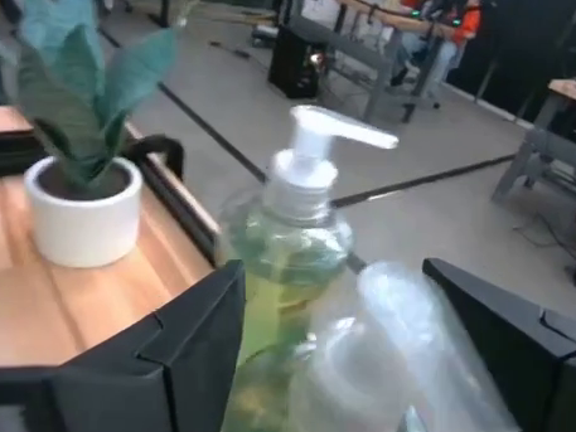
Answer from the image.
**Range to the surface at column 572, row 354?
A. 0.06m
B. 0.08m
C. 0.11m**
A

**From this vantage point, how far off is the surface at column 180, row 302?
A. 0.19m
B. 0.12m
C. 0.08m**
C

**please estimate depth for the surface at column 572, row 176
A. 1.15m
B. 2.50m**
B

